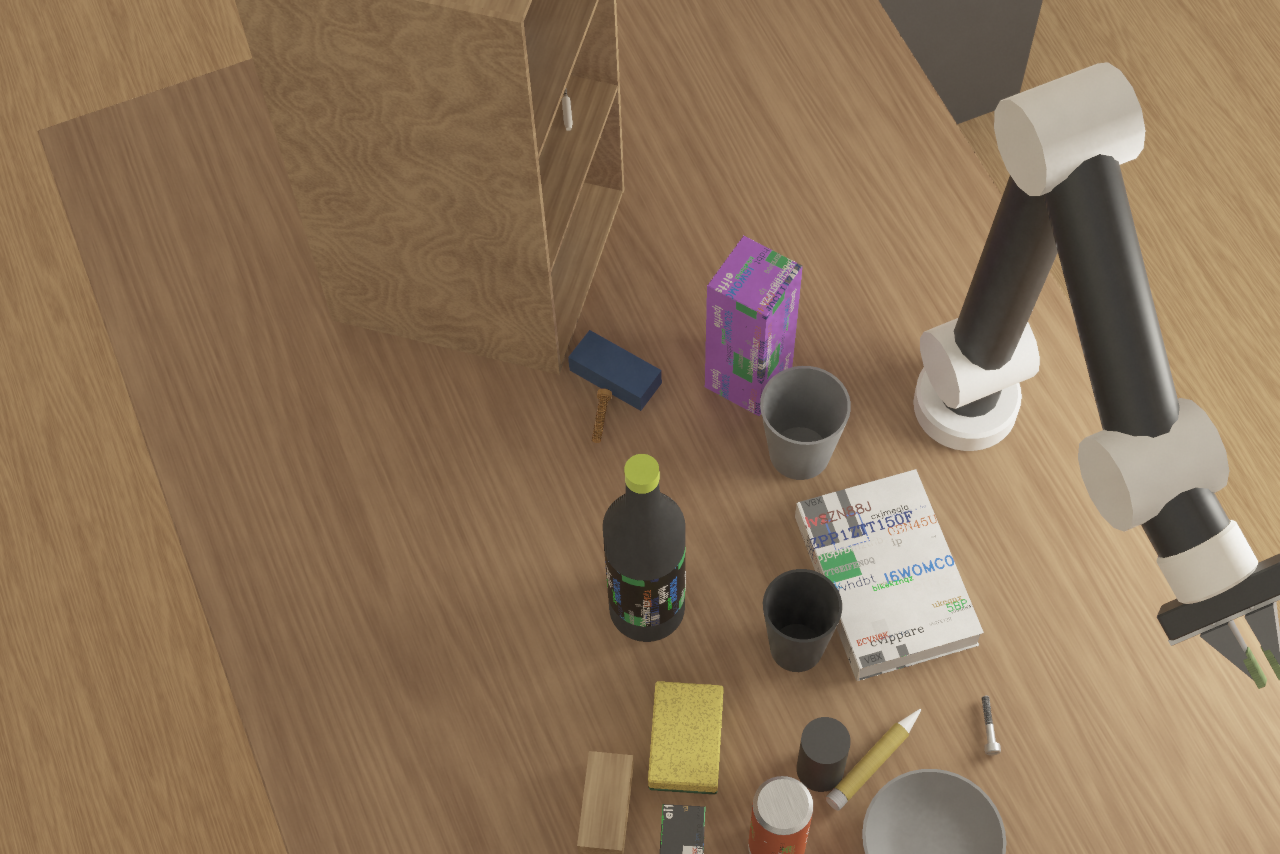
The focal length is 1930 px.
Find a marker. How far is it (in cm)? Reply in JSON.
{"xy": [871, 762], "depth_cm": 182.4}
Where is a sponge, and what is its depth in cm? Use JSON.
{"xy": [686, 738], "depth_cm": 182.9}
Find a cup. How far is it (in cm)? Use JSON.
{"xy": [800, 617], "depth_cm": 189.5}
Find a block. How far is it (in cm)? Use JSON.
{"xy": [605, 803], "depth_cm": 179.4}
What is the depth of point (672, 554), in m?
1.75
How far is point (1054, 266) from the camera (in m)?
2.91
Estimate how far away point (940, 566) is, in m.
1.90
